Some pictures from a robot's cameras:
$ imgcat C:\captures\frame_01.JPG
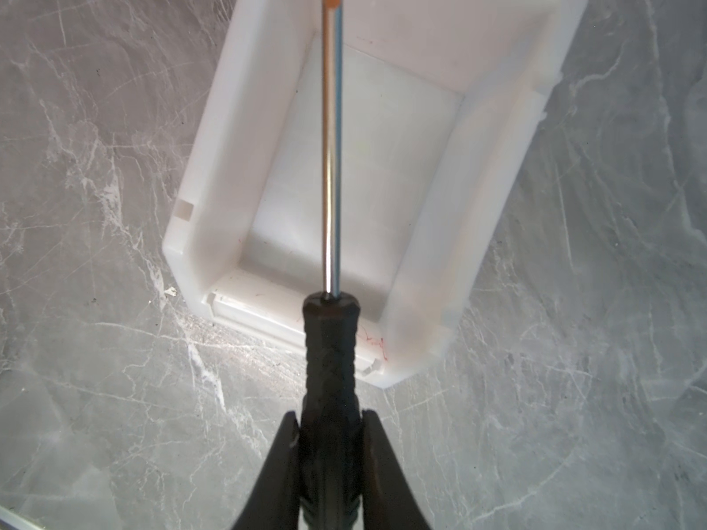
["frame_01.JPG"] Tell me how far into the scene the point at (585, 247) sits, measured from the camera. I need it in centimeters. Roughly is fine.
21

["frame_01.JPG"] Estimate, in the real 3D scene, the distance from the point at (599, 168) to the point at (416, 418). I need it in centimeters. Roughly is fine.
20

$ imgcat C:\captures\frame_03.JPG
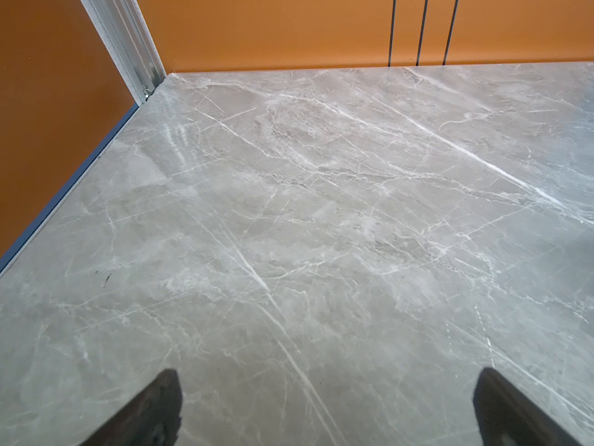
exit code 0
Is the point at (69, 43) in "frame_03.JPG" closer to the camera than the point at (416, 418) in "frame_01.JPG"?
no

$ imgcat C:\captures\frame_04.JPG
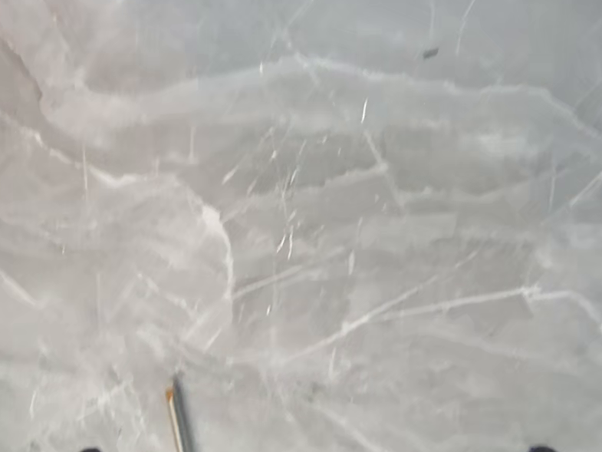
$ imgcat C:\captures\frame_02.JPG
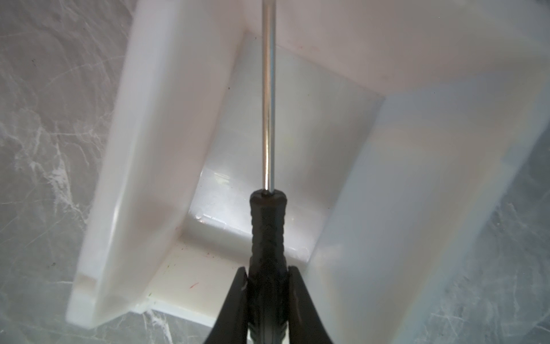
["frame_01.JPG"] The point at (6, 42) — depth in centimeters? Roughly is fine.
17

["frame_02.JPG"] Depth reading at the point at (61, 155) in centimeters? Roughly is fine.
14

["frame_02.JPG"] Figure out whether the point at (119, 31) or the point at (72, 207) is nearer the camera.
point at (119, 31)

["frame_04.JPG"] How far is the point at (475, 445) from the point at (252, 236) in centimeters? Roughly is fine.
15

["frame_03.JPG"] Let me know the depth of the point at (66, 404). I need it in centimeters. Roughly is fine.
17

